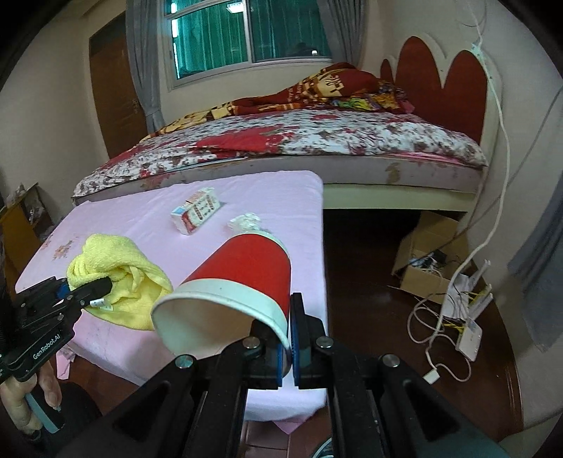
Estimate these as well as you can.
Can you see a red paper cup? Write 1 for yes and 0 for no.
1
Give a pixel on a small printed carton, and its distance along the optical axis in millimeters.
197,211, 418 millimetres
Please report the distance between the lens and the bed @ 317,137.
Around 594 millimetres.
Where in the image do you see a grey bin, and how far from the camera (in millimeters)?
I can't answer that: there isn't a grey bin in the photo.
